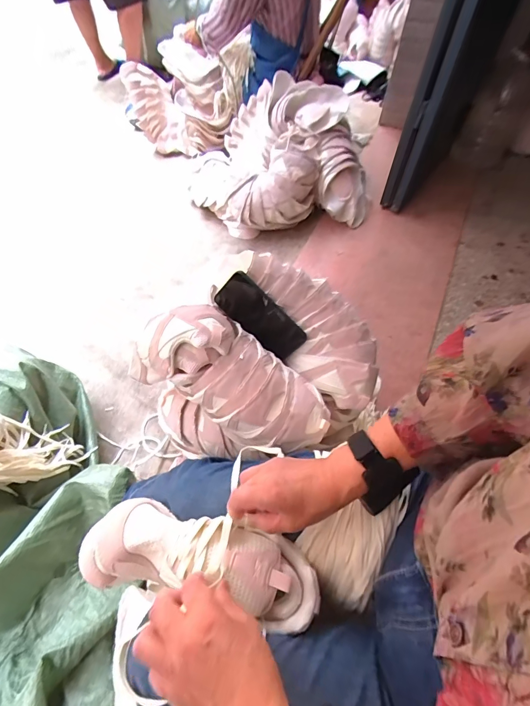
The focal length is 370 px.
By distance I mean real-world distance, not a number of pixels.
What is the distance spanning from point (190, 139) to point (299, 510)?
173.9 cm

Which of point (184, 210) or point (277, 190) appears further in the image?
point (184, 210)

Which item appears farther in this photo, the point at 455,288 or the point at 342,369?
the point at 455,288

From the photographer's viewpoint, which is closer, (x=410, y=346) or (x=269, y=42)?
(x=410, y=346)

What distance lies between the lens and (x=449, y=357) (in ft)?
1.21

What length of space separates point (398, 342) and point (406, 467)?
837 mm

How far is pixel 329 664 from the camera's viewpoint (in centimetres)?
35.5

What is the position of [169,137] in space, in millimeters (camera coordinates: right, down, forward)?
(-442, -1001, 1722)

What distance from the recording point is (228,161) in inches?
58.39

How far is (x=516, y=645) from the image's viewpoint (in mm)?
195

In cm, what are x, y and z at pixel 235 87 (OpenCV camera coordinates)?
(-12.2, -108.5, 151.3)

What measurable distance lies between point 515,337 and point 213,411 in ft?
1.44

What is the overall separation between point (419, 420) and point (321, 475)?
10.8 centimetres

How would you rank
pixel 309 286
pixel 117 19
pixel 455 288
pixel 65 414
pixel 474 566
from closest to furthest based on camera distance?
pixel 474 566 → pixel 309 286 → pixel 65 414 → pixel 455 288 → pixel 117 19

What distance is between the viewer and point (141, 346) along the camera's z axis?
61.1cm

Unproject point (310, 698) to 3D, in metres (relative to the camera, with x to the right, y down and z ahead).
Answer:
(0.040, 0.309, 0.332)

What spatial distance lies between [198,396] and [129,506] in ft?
0.71

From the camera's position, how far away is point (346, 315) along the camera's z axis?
2.179 ft

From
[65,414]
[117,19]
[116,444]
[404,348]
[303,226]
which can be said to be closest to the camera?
[65,414]

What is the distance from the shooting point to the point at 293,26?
1414 millimetres

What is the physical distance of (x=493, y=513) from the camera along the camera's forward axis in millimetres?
241

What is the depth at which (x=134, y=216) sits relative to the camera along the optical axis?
1.61m

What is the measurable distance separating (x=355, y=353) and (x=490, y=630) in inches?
18.02
